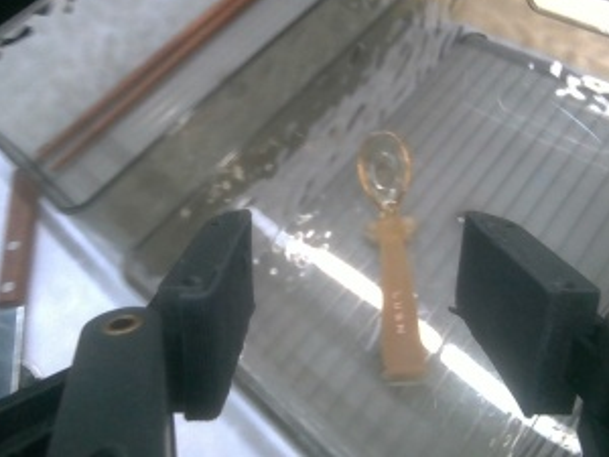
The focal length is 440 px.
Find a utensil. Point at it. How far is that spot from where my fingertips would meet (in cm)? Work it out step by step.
Where the fingertips would meet: pixel (350, 239), depth ~ 11.2 cm
Utensil: pixel (384, 155), depth ~ 24.9 cm
Ahead = object depth - fingertip depth = 24.9 - 11.2 = 13.7 cm
Right of the fingertips ~ 3.0 cm
Down from the fingertips ~ -3.9 cm
Total distance = sqrt(ahead**2 + right**2 + down**2) = sqrt(13.7**2 + 3.0**2 + (-3.9)**2) = 14.6 cm
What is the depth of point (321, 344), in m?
0.213
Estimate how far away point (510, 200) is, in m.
0.234
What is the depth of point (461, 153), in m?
0.252
